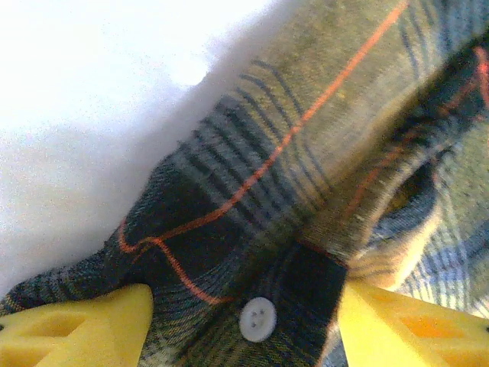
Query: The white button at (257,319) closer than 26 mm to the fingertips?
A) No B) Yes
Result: B) Yes
